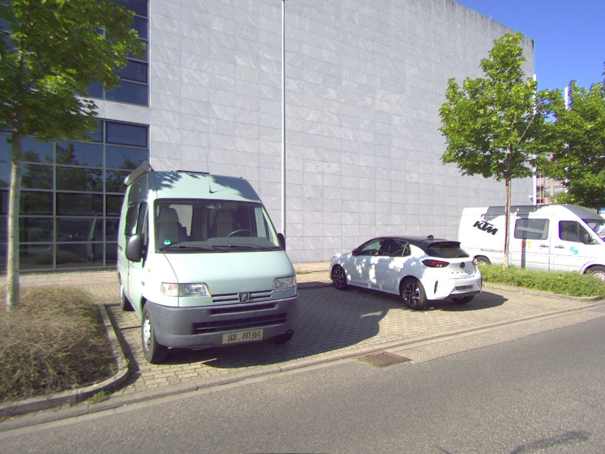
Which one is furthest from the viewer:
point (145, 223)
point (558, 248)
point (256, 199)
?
point (558, 248)

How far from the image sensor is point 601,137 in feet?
47.6

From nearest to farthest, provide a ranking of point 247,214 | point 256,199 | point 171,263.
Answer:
point 171,263 → point 256,199 → point 247,214

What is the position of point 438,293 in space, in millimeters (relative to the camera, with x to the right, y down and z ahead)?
(2661, 1258, 7379)

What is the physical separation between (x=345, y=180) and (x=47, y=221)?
1292cm

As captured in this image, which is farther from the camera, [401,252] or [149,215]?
[401,252]

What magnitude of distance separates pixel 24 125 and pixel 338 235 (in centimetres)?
1506

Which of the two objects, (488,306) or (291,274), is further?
(488,306)

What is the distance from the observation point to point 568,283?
956 centimetres

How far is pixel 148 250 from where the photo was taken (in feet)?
14.3

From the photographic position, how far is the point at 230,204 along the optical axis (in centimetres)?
649

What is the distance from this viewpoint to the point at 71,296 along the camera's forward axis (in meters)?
6.13

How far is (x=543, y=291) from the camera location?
9.58 meters

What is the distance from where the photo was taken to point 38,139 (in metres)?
5.34

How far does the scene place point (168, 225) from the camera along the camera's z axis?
19.1ft

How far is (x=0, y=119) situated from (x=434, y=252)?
7416mm

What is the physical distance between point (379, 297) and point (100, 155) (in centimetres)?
1089

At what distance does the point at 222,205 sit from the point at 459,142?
8.49 meters

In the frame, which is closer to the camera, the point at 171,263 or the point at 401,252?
the point at 171,263

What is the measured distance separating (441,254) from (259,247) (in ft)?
14.6

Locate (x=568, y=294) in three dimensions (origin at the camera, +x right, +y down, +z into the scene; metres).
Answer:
(6.42, 1.55, 9.15)

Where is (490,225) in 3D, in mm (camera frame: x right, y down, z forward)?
(6653, -51, 13402)

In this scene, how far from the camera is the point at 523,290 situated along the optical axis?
9738 mm
